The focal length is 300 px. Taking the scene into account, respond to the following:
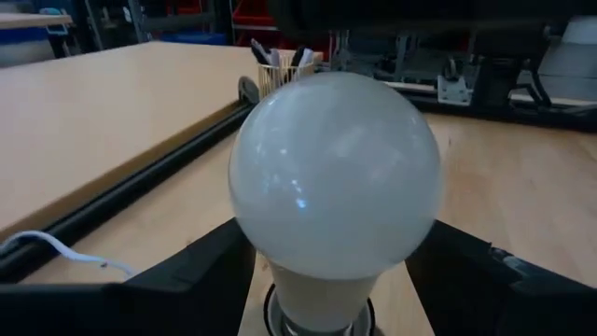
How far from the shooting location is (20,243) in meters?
0.231

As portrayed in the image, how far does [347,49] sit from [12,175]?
137.41 inches

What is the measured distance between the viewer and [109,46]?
311.4 centimetres

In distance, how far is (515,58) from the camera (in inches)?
17.71

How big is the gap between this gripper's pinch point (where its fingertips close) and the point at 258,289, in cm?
13.0

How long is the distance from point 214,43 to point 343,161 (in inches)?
138.83

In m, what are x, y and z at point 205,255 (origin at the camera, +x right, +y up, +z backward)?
(-0.022, -0.020, -0.070)

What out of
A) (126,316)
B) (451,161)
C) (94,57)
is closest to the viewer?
(126,316)

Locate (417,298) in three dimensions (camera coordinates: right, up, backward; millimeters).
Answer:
(81, -89, -209)

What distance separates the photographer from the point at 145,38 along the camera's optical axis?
117.37 inches

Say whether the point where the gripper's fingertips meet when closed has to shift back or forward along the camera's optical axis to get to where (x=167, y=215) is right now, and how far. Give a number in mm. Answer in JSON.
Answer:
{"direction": "forward", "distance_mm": 175}

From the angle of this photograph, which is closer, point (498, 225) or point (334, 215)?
point (334, 215)

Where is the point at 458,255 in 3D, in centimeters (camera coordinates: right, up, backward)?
(3.8, -2.0, -7.2)

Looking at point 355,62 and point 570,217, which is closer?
point 570,217

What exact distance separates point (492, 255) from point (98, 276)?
0.256m

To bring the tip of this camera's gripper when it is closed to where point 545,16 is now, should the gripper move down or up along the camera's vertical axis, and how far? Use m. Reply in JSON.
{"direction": "up", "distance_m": 0.057}

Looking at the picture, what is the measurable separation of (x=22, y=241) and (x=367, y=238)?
28.9 centimetres

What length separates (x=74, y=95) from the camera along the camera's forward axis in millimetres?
601

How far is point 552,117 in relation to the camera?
0.463m

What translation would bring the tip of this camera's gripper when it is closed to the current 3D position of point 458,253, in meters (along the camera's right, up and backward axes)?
(0.028, -0.001, 0.038)

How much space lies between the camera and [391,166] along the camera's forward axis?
6.2 cm

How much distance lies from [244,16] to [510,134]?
3.523 metres

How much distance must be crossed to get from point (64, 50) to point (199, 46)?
2.890m

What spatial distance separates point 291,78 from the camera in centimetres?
39.8

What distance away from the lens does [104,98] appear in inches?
22.98

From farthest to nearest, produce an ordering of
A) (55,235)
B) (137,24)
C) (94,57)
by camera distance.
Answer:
(137,24), (94,57), (55,235)

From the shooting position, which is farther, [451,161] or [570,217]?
[451,161]
